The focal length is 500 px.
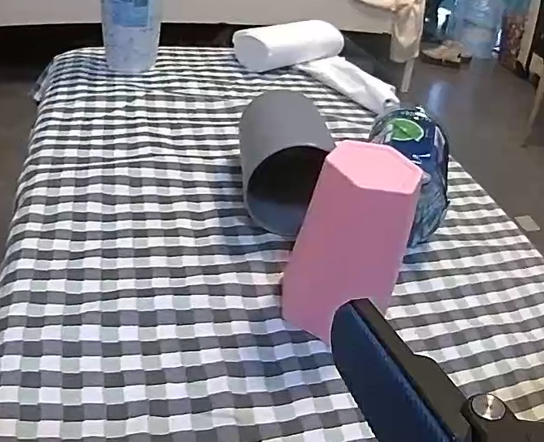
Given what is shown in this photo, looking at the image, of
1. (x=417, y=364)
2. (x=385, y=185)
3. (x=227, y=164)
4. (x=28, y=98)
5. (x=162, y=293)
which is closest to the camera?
(x=417, y=364)

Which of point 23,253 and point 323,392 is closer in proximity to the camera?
point 323,392

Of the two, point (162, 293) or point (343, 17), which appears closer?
point (162, 293)

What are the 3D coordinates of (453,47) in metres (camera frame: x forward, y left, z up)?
(2.618, -1.095, 0.930)

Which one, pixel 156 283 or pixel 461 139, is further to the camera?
pixel 461 139

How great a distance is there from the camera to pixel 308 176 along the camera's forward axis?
1.235 ft

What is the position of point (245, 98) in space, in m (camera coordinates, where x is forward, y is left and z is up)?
(0.518, 0.026, 0.129)

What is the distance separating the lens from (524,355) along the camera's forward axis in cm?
28.4

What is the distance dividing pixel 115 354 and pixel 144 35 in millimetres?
395

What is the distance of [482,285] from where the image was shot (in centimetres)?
33.1

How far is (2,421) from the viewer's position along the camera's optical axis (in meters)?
0.19

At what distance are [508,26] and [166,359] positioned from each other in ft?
10.45

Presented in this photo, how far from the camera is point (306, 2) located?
1692mm

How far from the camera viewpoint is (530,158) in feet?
5.84

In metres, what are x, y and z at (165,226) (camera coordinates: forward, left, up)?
(0.328, 0.071, -0.004)

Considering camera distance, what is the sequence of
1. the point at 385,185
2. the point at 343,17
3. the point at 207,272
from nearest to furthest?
1. the point at 385,185
2. the point at 207,272
3. the point at 343,17

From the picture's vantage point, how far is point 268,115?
34.7cm

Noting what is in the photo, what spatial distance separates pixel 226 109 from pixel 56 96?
0.571 feet

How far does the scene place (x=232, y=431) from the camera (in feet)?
0.71

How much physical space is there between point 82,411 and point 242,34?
497 millimetres

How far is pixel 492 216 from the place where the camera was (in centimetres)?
41.0

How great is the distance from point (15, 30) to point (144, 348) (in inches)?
75.59

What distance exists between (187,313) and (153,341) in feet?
0.09
